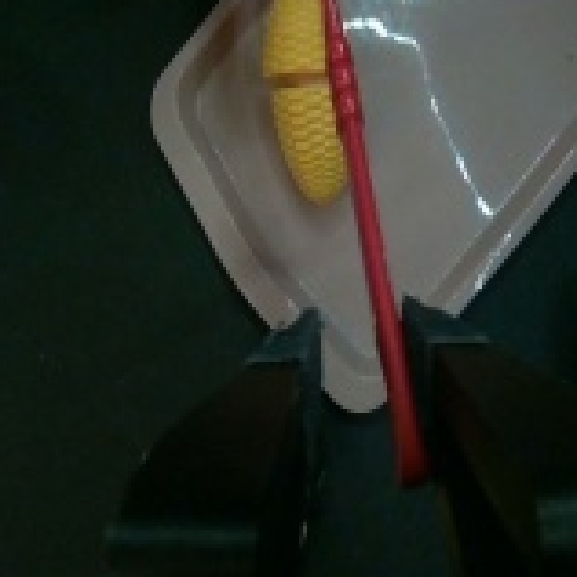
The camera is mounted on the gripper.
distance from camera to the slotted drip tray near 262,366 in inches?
Slotted drip tray not found.

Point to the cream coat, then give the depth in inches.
Can't see any cream coat.

